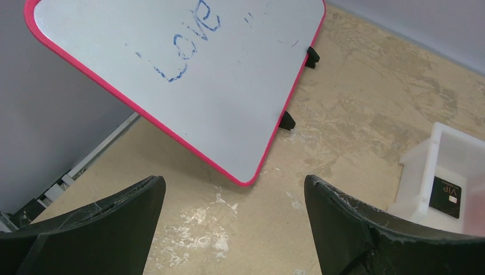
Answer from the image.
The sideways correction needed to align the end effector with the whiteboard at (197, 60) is 2.0 inches left.
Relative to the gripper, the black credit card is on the right.
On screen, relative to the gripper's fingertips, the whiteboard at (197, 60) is higher.
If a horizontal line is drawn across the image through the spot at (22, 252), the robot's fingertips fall above it.
